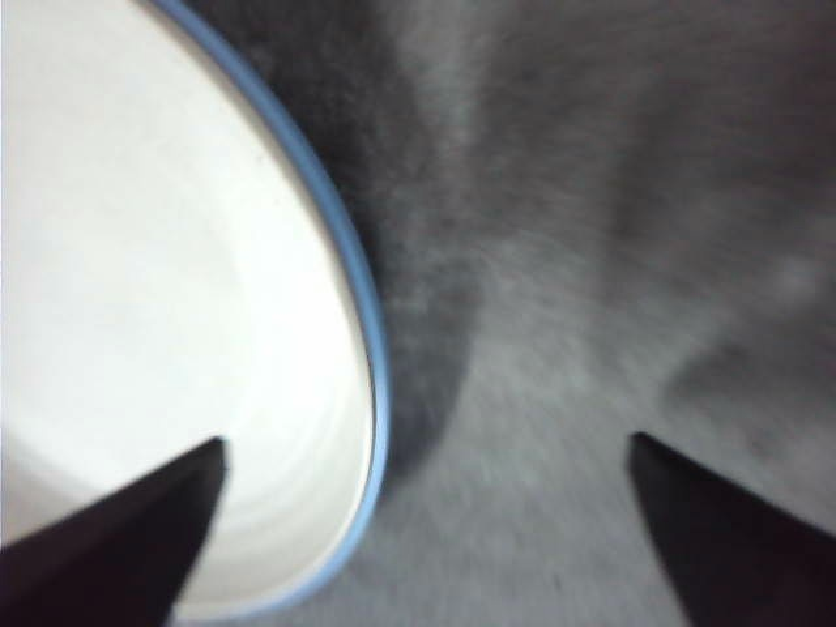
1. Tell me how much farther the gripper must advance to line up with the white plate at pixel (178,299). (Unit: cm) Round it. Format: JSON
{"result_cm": 7}
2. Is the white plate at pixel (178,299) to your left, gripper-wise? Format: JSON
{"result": true}
